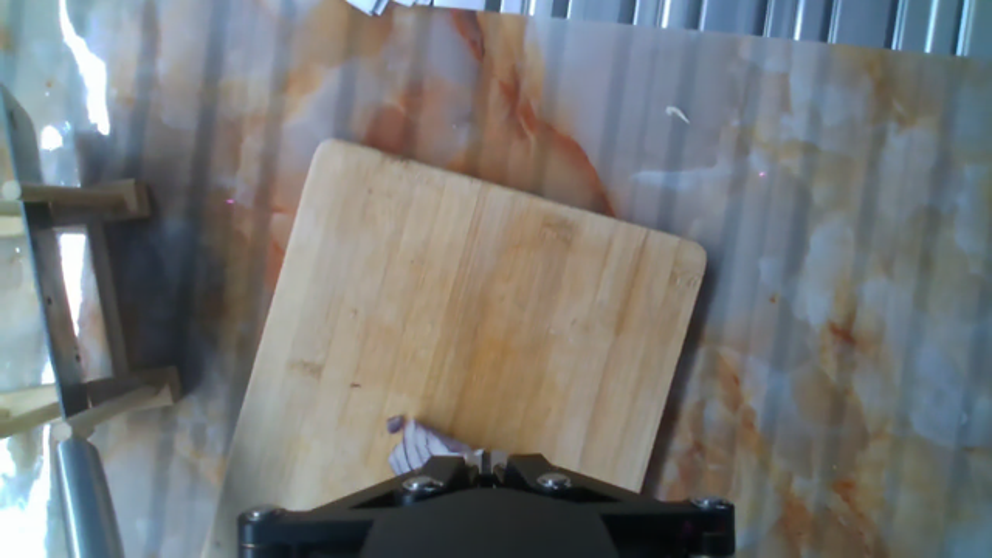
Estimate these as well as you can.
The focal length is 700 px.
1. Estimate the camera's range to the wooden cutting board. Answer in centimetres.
40.5
